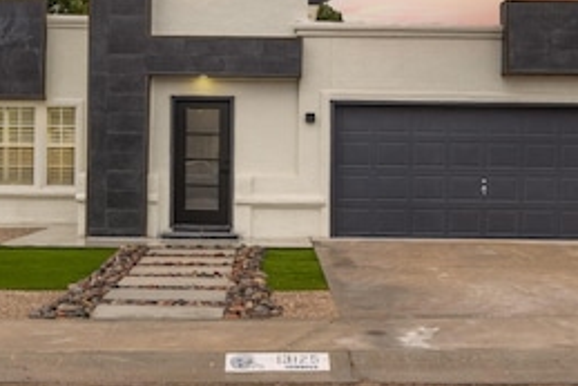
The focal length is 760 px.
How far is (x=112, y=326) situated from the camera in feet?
24.8

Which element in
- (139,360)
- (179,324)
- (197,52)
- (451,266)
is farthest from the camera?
(197,52)

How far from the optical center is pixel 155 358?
21.2ft

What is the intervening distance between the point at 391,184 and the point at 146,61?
5255 millimetres

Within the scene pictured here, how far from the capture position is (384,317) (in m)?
8.00

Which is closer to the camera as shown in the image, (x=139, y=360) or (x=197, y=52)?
(x=139, y=360)

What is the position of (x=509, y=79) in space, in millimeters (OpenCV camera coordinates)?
(4237, -2192, 14674)

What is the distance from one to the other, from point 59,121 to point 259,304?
9301 millimetres

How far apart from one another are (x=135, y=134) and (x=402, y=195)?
5248 millimetres

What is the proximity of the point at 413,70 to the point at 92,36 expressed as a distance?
20.3ft

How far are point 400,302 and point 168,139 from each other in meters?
7.34

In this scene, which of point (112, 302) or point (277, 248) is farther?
point (277, 248)

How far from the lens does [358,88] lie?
48.1 ft

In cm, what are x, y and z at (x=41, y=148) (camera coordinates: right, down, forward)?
(-522, -95, 1601)

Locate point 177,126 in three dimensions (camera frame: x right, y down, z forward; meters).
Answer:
(-2.17, -1.31, 14.77)

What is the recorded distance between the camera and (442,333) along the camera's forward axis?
7.33 m

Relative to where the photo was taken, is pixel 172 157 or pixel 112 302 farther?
pixel 172 157

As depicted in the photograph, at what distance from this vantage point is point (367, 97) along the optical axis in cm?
1463

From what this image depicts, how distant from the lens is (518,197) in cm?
1479

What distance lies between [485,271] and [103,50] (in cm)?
818

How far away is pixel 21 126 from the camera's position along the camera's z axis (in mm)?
16037

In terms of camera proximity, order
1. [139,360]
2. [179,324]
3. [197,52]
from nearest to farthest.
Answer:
[139,360] → [179,324] → [197,52]

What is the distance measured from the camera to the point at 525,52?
1435 cm
